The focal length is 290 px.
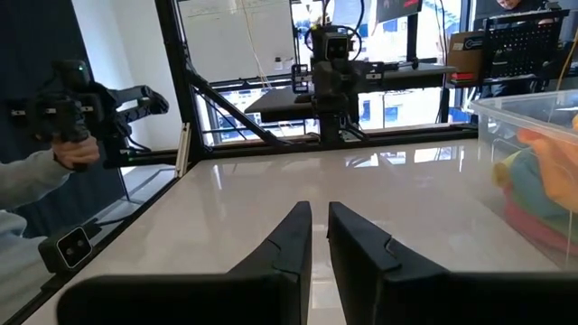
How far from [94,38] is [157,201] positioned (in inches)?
106.09

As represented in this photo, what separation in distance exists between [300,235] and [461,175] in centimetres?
55.2

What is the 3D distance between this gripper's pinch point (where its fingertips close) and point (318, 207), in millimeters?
377

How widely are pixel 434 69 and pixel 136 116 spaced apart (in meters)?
1.021

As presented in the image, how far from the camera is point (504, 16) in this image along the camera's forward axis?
2061mm

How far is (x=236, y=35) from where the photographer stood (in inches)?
106.43

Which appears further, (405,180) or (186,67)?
(186,67)

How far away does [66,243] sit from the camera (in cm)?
38.2

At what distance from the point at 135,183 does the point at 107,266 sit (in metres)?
2.467

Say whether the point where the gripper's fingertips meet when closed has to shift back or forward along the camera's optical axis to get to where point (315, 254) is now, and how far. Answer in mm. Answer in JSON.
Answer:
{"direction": "forward", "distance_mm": 260}

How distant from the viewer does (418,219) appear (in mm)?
418

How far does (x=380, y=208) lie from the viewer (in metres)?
0.458

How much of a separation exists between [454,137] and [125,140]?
88.4cm

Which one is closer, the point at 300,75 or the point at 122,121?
the point at 300,75

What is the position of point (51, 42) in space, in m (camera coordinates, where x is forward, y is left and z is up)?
(1.759, 1.468, 0.736)

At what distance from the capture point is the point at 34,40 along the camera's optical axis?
166.3 centimetres

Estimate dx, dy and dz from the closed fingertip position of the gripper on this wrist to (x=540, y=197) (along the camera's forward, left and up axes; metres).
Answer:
(0.216, -0.266, -0.019)

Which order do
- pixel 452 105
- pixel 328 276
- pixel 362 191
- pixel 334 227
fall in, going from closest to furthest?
pixel 334 227 → pixel 328 276 → pixel 362 191 → pixel 452 105

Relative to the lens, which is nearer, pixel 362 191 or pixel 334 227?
pixel 334 227

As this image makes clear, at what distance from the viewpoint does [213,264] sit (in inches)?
14.59

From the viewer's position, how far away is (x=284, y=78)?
281.4 centimetres

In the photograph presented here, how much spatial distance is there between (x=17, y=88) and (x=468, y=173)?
6.979ft

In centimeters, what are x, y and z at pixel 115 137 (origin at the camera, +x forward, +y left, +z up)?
(80.2, 49.3, 7.3)

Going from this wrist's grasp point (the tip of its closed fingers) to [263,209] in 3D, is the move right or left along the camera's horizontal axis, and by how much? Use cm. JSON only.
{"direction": "left", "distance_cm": 6.2}

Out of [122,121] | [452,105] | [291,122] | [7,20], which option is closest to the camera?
[122,121]

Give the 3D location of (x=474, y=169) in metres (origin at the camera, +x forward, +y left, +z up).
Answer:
(0.555, -0.345, -0.010)

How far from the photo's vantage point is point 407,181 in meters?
0.534
